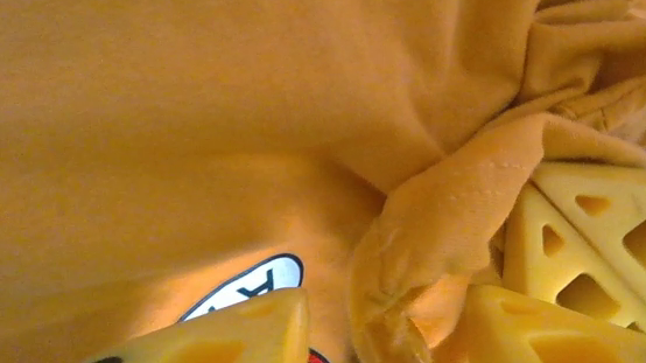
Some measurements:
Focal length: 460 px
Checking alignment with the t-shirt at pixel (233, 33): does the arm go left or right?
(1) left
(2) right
1
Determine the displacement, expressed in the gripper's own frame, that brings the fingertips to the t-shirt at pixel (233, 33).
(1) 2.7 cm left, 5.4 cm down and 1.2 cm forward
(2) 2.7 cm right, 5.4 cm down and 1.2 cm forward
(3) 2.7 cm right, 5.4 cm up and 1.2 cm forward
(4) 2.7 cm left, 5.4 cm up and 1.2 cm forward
4
